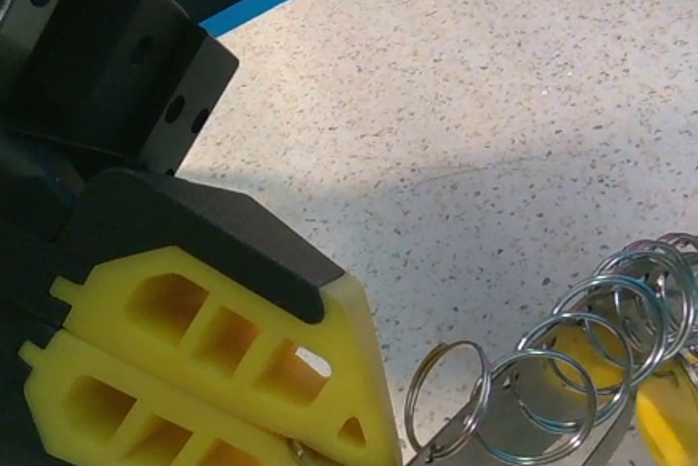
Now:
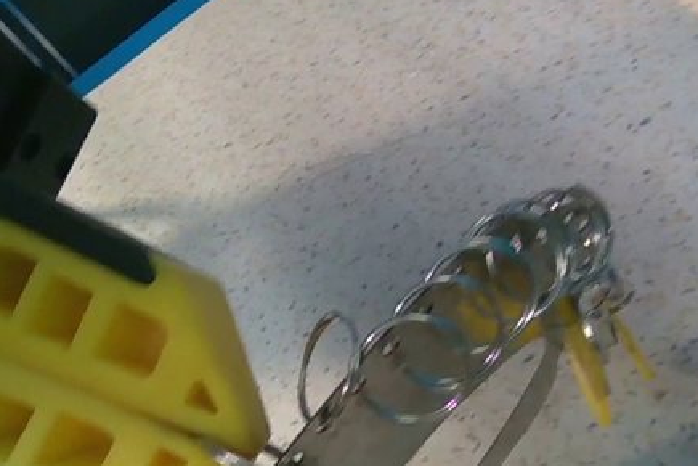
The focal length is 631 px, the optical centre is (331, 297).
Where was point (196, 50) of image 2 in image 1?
[314, 24]
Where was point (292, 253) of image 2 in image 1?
[383, 256]
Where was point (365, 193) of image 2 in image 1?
[471, 209]
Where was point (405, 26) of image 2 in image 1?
[543, 38]
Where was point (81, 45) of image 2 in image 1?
out of view
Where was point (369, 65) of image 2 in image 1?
[497, 73]
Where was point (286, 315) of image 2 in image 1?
hidden
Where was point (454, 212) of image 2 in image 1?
[568, 250]
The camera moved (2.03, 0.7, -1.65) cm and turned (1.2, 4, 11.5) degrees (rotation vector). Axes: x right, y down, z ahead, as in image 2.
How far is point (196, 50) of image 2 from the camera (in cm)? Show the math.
Match in image 1: (314, 24)
Lens distortion: small
Corrected for the turn = (314, 24) rotated by (-1.2, -4, -11.5) degrees = (218, 51)
Parallax in x = 218 - 196 = 22 px
Pixels from centre = 218 - 331 = -113 px
Depth = (focal length * move right - pixels from centre * move ahead) / parallax = (631 * 2.03 - (-113) * (-1.65)) / 22 = (1280.93 - 186.45) / 22 = 1094.48 / 22 = 49.7 cm
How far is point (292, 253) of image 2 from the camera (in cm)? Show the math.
Match in image 1: (383, 256)
Lens distortion: small
Corrected for the turn = (383, 256) rotated by (-1.2, -4, -11.5) degrees = (331, 264)
Parallax in x = 331 - 292 = 39 px
Pixels from centre = 331 - 331 = 0 px
Depth = (focal length * move right - pixels from centre * move ahead) / parallax = (631 * 2.03 - 0 * (-1.65)) / 39 = (1280.93 - 0) / 39 = 1280.93 / 39 = 32.8 cm
